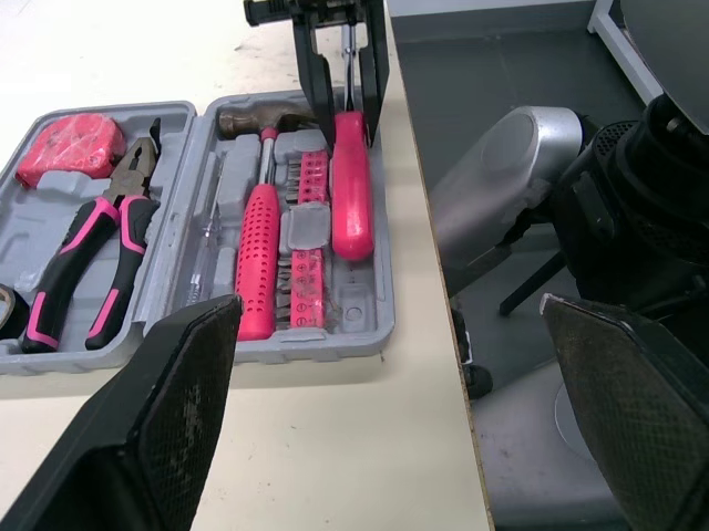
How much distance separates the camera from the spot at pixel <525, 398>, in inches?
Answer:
11.4 in.
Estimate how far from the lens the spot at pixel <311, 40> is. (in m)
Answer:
0.233 m.
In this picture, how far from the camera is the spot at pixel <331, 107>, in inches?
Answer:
9.6 in.
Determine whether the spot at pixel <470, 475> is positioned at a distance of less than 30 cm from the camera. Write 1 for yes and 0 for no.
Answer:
1
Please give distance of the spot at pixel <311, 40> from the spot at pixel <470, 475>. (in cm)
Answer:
22.7 cm.
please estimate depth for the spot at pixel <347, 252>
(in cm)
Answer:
22.0 cm.
